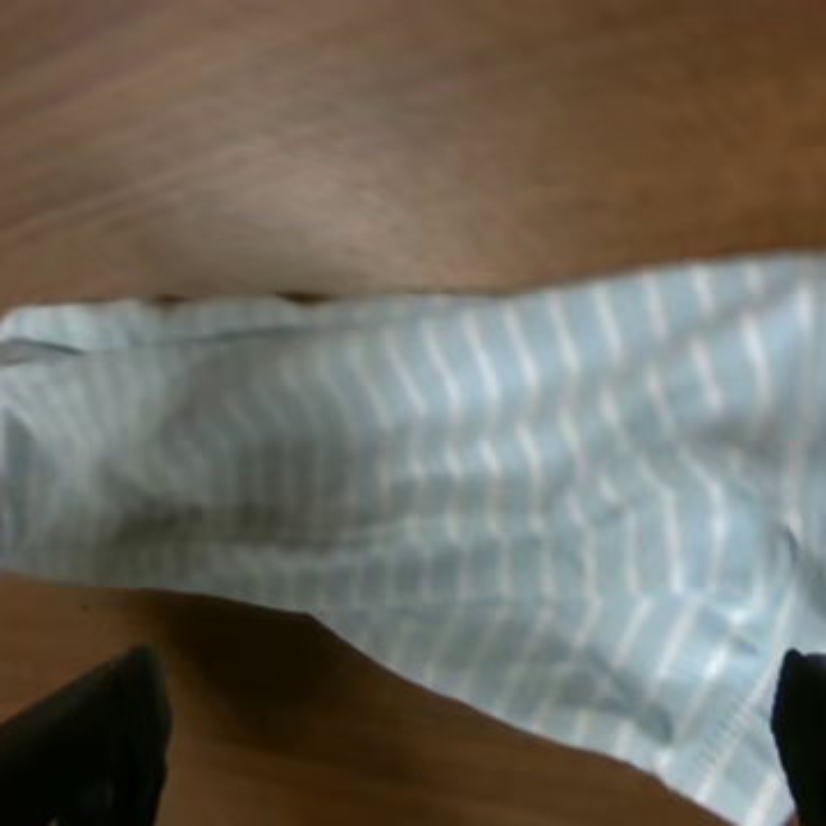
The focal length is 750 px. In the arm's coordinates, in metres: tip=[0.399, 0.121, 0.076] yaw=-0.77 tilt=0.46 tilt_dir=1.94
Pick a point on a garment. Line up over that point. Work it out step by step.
Garment: pixel (595, 489)
Going straight down, the gripper lands at: (627, 501)
Offset right in the picture ≈ -0.007 m
Offset up in the picture ≈ 0.002 m
Picture right, in the arm's axes = (cos(yaw), sin(yaw)) = (cos(-0.77), sin(-0.77)) = (0.718, -0.696)
Picture up, in the arm's axes = (-sin(yaw), cos(yaw)) = (0.696, 0.718)
Move = offset right × picture right + offset up × picture up = -0.007 × (0.718, -0.696) + 0.002 × (0.696, 0.718) = (-0.004, 0.006) m
Target = tip + move = (0.399, 0.121) + (-0.004, 0.006) = (0.395, 0.127) m
Distance to move = √((-0.004)² + 0.006²) = 0.007 m
Lined up already (within 0.02 m)? 0.007 < 0.02, so yes
